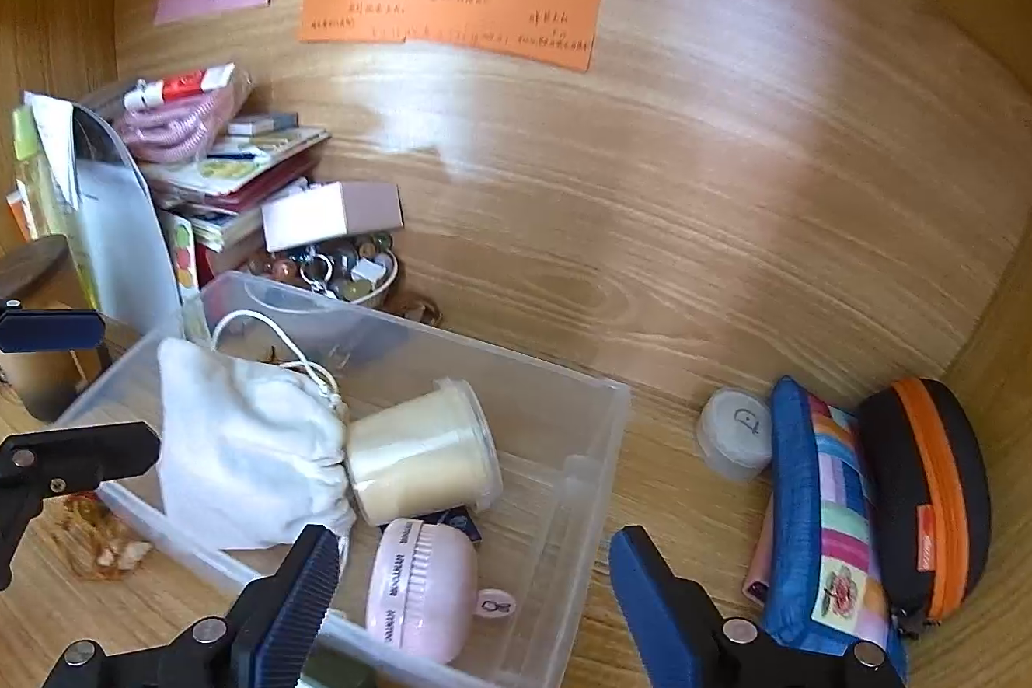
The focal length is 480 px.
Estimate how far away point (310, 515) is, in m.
0.202
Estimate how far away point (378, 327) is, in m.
0.258
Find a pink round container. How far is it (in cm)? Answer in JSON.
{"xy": [420, 589], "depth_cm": 16.4}
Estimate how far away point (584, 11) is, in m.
0.194
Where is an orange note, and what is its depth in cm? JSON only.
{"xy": [447, 15], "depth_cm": 21.9}
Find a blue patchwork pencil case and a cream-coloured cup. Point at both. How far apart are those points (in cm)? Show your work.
Blue patchwork pencil case: at (828, 520), depth ≈ 20.0 cm
Cream-coloured cup: at (423, 459), depth ≈ 21.1 cm
Offset across the image ≈ 21.5 cm
Depth offset = 21.1 − 20.0 = 1.1 cm
Total distance = √(offset across the image² + depth offset²) = √(21.5² + 1.1²) = 21.5 cm
